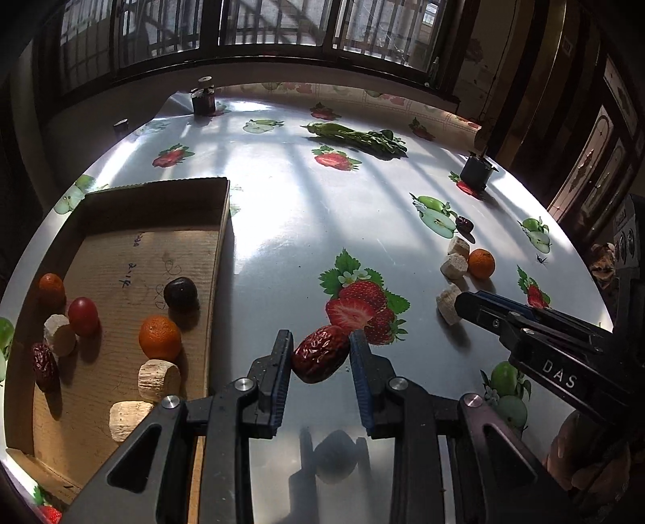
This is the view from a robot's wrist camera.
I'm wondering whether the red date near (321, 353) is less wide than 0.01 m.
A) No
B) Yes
A
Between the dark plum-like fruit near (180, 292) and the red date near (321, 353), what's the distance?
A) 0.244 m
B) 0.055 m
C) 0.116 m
C
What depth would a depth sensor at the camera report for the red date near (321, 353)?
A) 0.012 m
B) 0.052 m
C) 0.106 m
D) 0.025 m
C
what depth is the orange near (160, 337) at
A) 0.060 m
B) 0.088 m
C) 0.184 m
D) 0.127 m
D
